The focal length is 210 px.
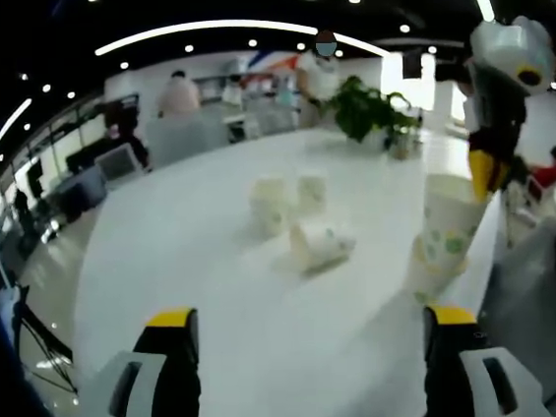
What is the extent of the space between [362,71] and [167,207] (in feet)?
21.016

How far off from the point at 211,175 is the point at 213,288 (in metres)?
0.514

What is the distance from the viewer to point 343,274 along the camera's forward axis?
284mm

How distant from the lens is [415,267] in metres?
0.182

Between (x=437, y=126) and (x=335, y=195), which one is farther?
(x=437, y=126)

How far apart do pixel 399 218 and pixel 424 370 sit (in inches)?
12.33

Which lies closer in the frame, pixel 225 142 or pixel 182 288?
pixel 182 288

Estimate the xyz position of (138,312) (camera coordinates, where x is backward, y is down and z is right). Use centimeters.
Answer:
(-24.7, 15.6, -22.9)

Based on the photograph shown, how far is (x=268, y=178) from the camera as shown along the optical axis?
405mm

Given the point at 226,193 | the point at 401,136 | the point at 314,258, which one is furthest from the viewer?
the point at 401,136

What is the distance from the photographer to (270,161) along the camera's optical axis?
77.5 centimetres

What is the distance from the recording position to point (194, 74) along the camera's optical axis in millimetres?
3807

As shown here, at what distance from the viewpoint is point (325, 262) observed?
310mm

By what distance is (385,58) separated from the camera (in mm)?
4049

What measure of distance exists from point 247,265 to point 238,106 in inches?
156.51

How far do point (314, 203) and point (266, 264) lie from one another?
16.6 cm

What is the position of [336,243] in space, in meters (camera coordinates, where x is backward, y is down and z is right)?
(-0.279, 0.048, 0.080)

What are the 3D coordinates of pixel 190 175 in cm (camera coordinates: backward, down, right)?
(-75.7, -12.9, -34.2)

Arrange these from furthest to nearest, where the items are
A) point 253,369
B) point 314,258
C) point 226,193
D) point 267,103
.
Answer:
point 267,103 > point 226,193 > point 314,258 > point 253,369

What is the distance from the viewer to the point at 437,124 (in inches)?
143.31

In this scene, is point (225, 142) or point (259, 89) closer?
point (225, 142)

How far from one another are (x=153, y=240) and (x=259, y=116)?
2.500 m

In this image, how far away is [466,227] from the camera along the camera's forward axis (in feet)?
0.399
